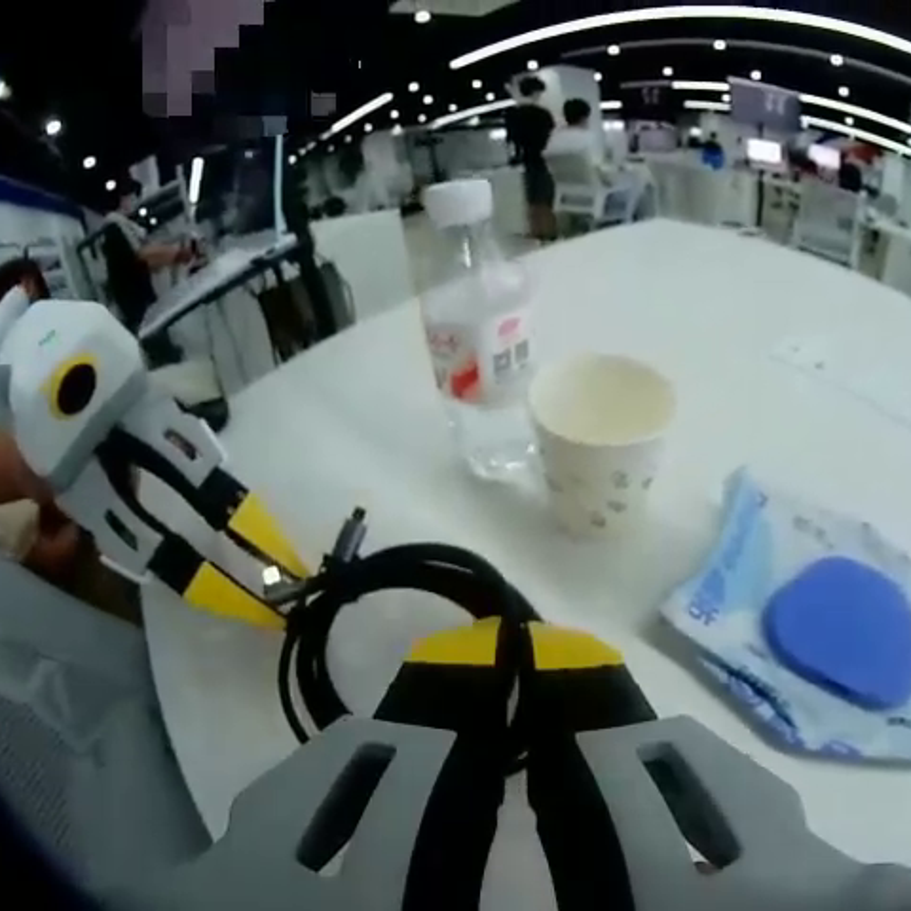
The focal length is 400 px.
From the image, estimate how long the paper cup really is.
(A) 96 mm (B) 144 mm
(A) 96 mm
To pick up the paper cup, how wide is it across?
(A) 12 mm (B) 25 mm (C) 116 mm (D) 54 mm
(D) 54 mm
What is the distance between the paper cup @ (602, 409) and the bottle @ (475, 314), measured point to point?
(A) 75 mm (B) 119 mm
(A) 75 mm
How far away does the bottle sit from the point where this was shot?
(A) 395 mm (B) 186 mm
(B) 186 mm
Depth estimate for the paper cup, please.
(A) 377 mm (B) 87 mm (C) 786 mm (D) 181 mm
(D) 181 mm
